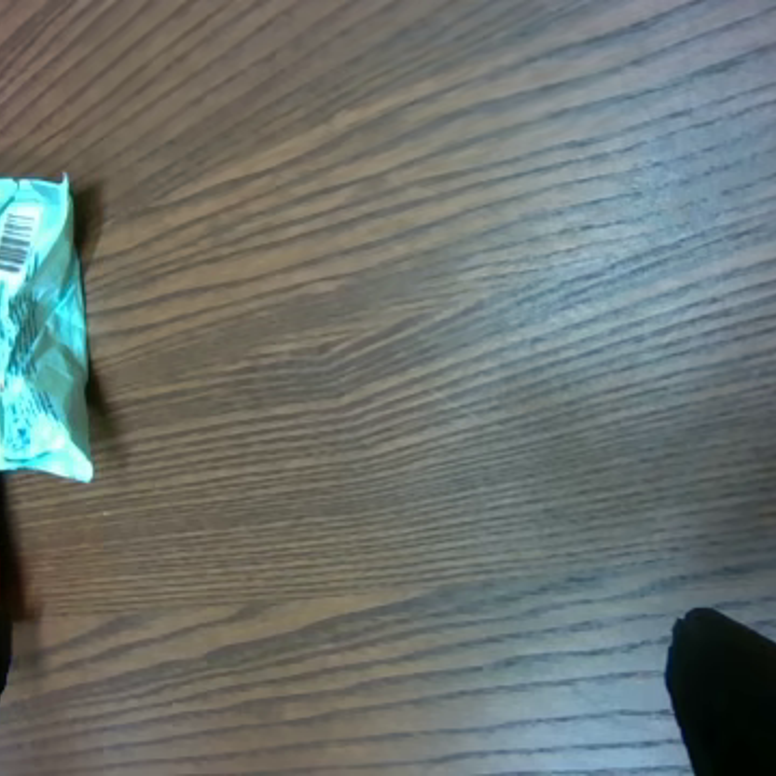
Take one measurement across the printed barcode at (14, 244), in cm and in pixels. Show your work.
Real size ~ 2.7 cm
Opposite edges: (7, 273), (23, 208)
Apparent size = sqrt((23 - 7)**2 + (273 - 208)**2) = 67 px
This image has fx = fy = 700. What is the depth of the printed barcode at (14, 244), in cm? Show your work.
Distance = focal length * real size / apparent size = 700 * 2.7 / 67 = 28.2 cm
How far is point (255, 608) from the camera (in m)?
0.277
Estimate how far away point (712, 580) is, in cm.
20.0
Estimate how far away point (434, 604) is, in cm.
24.1
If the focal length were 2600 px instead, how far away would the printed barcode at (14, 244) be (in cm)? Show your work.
Distance = focal length * real size / apparent size = 2600 * 2.7 / 67 = 104.8 cm
